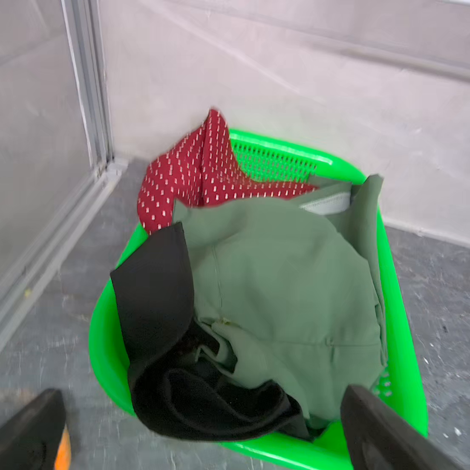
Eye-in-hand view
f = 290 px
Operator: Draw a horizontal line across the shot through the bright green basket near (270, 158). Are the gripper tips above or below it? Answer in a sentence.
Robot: The gripper tips appear below the bright green basket near (270, 158) in the shot.
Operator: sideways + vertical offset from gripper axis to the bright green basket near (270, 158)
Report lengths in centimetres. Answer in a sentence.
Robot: In the plane perpendicular to the gripper's axis, the tool must move to align with the bright green basket by 9.8 centimetres right and 0.5 centimetres up.
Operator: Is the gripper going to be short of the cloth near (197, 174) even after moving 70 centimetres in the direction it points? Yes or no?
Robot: No.
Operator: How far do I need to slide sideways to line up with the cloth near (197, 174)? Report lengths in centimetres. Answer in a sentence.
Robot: I need to move sideways to line up with the cloth near (197, 174), and the move is 0.8 centimetres left.
